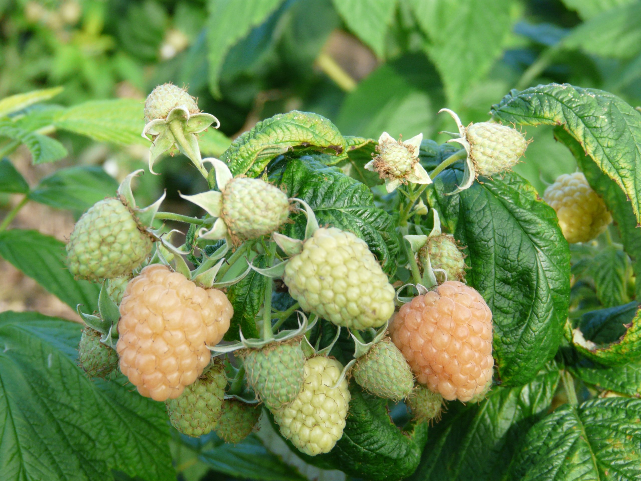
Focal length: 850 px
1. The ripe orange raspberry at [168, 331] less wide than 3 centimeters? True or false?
True
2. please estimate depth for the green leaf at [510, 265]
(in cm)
Roughly 19.0 centimeters from the viewpoint.
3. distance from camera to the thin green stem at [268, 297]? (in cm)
Somewhere near 17.0 centimeters.
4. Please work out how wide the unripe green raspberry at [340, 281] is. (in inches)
Around 0.6 inches, I'd say.
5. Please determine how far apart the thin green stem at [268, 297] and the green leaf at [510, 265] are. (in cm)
~5.7 centimeters
